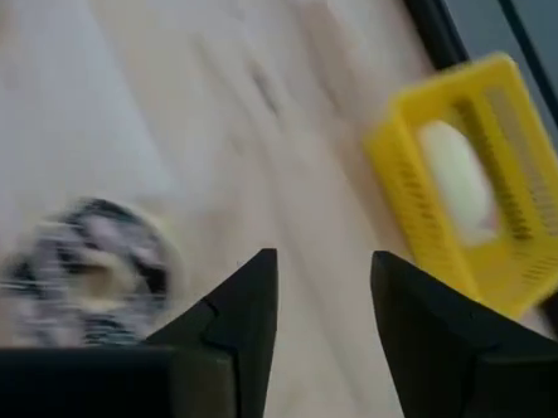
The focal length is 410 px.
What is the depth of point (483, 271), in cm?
31.0
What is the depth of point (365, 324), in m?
0.277
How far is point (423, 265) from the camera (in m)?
0.292
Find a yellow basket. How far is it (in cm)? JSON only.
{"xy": [509, 271], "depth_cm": 30.1}
